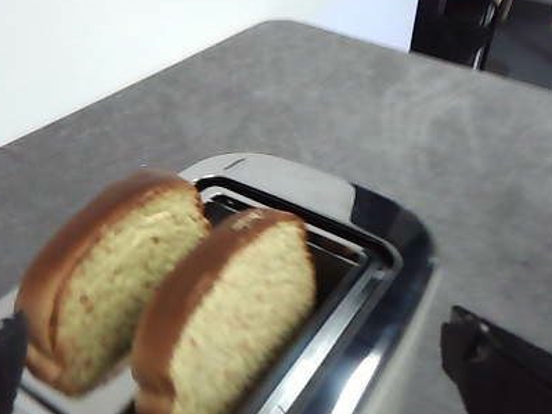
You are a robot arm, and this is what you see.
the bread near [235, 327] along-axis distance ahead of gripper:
10.2 cm.
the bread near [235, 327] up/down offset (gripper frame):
Down: 6.2 cm.
